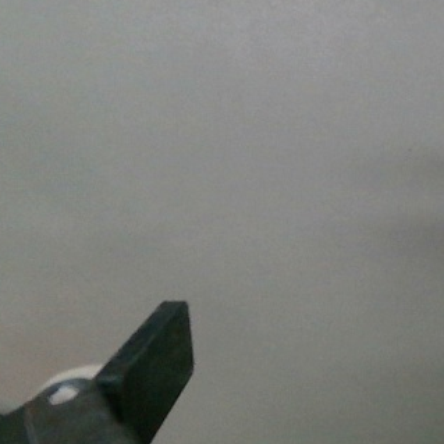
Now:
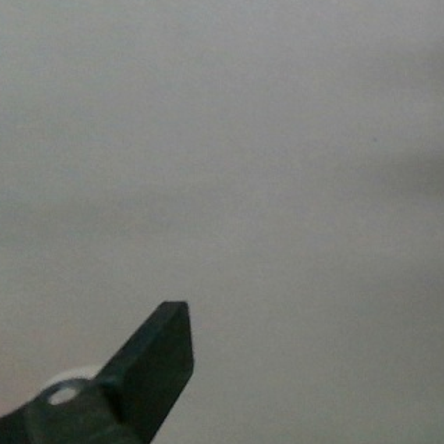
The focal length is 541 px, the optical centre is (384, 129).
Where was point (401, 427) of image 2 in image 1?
[413, 413]
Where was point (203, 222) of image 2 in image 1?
[266, 213]
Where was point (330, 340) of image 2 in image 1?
[360, 325]
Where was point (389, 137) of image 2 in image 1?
[425, 151]
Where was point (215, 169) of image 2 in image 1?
[282, 168]
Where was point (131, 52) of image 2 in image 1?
[229, 70]
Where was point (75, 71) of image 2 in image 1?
[182, 82]
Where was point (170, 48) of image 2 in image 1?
[261, 69]
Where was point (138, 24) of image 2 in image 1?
[238, 49]
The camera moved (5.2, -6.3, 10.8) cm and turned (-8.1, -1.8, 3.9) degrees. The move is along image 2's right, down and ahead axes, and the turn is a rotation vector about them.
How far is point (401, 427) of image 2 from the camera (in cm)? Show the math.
Same point in image 1: (413, 413)
Lens distortion: small
With the camera's turn undone = (413, 413) rotated by (8.1, 1.8, -3.9) degrees = (443, 319)
Disparity in y = 319 - 427 = -108 px
Pixels from centre = 319 - 129 = 190 px
Depth = (focal length × move down - pixels from centre × move ahead) / disparity = (541 × (-6.3) - 190 × 10.8) / (-108) = (-3408.3 - 2052) / (-108) = -5460.3 / (-108) = 50.6 cm
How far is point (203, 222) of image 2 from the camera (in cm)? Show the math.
Same point in image 1: (266, 213)
Lens distortion: small
With the camera's turn undone = (266, 213) rotated by (8.1, 1.8, -3.9) degrees = (288, 143)
Disparity in x = 288 - 203 = 85 px
Pixels from centre = 288 - 384 = -96 px
Depth = (focal length × move right - pixels from centre × move ahead) / disparity = (541 × 5.2 - (-96) × 10.8) / 85 = (2813.2 - (-1036.8)) / 85 = 3850 / 85 = 45.3 cm
